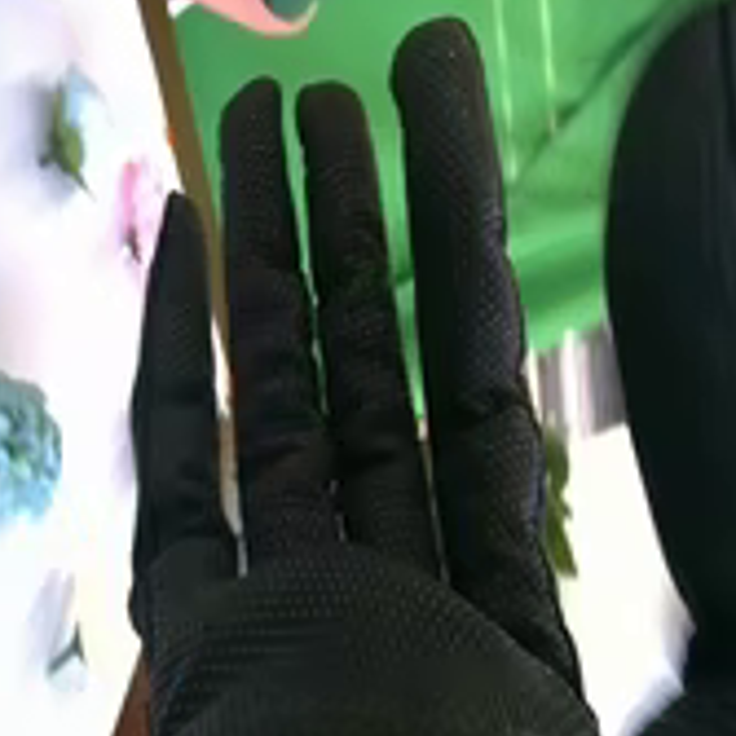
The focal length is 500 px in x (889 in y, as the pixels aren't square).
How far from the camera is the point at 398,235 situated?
4.774ft

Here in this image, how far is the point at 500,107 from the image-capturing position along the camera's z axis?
4.416 feet

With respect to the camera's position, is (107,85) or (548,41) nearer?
(107,85)

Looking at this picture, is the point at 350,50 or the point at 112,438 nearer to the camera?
the point at 112,438

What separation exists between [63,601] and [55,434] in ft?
0.194

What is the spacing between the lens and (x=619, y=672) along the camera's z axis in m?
2.650

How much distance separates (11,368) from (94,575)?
0.077m

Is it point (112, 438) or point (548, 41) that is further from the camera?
point (548, 41)

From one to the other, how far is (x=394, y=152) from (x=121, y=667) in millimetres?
1209

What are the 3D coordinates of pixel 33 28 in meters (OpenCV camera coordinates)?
(-0.191, -0.109, 0.271)

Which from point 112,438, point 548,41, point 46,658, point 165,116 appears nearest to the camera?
point 46,658

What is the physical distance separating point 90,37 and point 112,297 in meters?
0.102

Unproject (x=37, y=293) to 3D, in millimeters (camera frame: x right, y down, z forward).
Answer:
(-174, -22, 253)

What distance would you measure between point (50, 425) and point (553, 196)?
4.555 ft

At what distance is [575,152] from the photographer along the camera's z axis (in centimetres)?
136.5

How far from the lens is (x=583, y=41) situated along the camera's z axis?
1.281 metres

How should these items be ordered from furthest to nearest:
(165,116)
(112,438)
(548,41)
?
(548,41)
(165,116)
(112,438)

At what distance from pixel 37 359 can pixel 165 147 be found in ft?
0.583

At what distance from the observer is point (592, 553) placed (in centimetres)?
296.4

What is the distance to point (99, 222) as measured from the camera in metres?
0.307

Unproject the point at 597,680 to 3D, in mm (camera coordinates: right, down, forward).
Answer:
(1183, 910, 2649)

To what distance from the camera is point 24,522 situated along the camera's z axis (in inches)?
9.05

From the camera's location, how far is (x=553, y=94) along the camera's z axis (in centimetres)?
132.5
